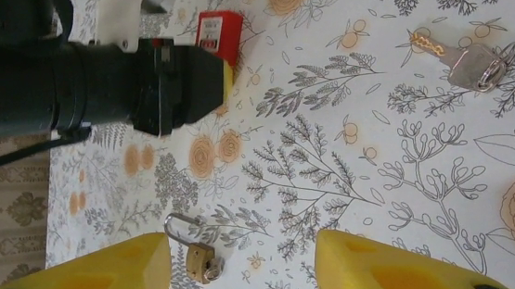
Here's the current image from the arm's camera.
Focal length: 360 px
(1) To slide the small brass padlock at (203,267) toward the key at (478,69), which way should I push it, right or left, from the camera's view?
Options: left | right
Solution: right
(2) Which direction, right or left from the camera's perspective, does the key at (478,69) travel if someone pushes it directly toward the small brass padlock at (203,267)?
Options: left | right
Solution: left
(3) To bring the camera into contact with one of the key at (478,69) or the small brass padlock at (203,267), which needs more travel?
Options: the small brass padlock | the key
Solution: the small brass padlock
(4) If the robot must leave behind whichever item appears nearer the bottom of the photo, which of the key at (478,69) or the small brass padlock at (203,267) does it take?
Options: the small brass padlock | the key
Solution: the key
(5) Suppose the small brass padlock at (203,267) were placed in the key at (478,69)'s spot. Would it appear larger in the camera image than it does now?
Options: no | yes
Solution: yes
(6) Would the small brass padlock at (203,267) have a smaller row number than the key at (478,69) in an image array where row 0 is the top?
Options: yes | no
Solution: no
